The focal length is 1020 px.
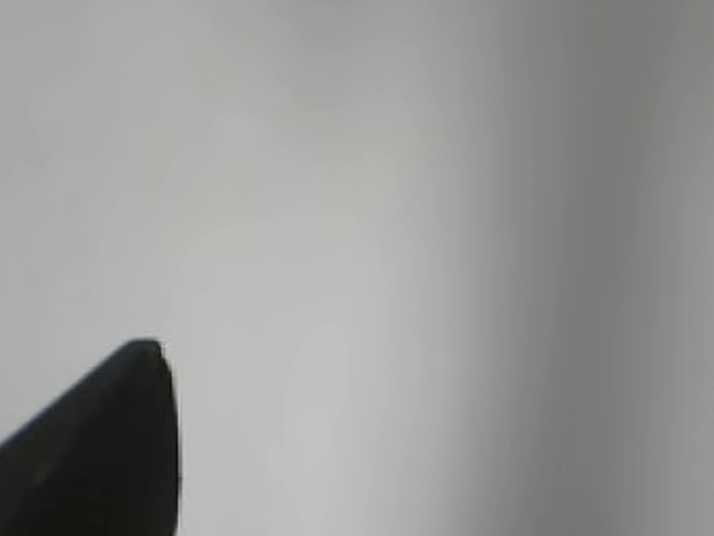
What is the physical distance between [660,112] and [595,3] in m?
0.03

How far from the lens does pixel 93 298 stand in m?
0.27

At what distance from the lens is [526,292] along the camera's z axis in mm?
264

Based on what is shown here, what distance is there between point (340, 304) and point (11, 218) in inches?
3.29

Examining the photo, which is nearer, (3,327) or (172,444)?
(172,444)

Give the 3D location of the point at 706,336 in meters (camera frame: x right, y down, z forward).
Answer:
(0.092, 0.018, 0.264)

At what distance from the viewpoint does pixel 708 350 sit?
10.44 inches

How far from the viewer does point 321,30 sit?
9.84 inches

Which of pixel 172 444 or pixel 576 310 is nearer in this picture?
pixel 172 444

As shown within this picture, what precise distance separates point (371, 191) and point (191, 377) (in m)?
0.07

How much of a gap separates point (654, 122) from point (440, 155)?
0.06m

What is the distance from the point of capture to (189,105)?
0.26 m

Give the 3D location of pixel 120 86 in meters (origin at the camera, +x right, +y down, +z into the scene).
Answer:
(-0.057, -0.044, 0.256)

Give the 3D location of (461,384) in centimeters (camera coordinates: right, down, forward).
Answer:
(2.7, 3.0, 27.1)

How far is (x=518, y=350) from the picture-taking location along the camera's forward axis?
10.54 inches

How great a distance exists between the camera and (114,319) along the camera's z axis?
0.27m

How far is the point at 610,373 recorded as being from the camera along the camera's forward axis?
268 millimetres

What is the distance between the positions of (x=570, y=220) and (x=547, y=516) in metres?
0.08

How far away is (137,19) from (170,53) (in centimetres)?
1.1

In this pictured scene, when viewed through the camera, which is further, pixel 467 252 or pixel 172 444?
pixel 467 252

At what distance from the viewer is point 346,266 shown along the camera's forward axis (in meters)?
0.26
